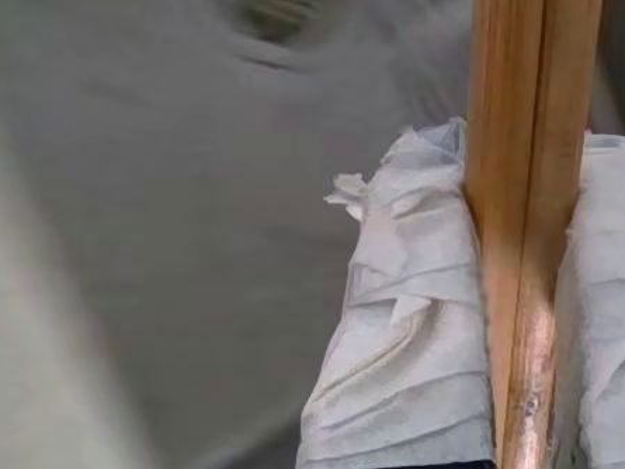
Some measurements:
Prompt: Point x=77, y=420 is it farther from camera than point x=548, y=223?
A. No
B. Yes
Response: B

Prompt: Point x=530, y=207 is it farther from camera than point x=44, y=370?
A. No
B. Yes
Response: A

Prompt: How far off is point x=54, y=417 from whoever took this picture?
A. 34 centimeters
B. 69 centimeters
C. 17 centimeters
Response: A

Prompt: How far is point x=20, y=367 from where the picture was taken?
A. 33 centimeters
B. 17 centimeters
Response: A

